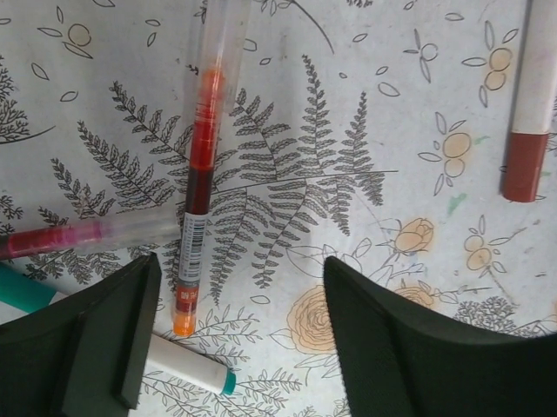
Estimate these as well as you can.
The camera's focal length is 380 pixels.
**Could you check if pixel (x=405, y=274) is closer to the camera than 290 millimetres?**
Yep.

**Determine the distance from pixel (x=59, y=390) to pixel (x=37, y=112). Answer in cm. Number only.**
10.5

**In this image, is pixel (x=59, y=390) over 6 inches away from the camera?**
Nope.

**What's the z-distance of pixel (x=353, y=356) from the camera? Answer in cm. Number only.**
10.7

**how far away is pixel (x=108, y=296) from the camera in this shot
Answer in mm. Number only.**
93

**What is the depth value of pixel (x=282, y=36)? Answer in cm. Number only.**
13.9

